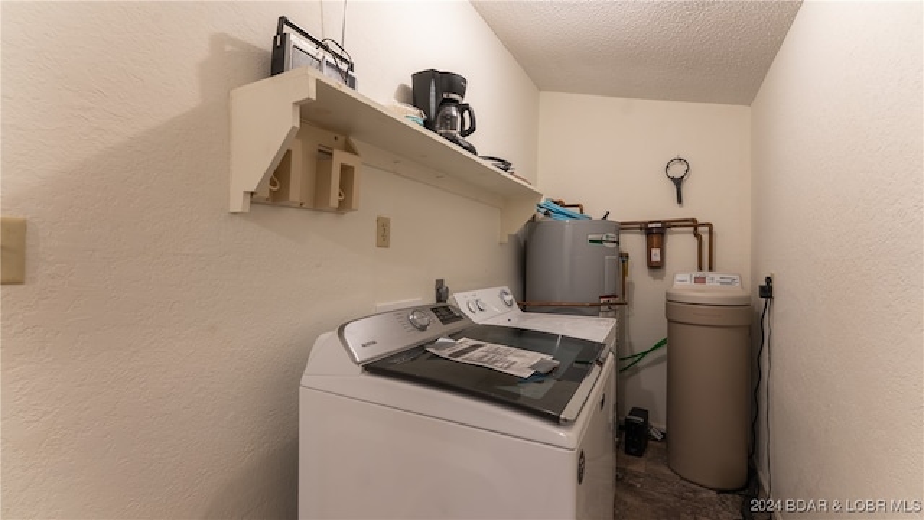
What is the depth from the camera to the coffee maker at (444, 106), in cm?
148.5
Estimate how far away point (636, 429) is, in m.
2.508
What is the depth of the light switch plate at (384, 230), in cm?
143.2
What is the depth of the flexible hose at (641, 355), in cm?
280.1
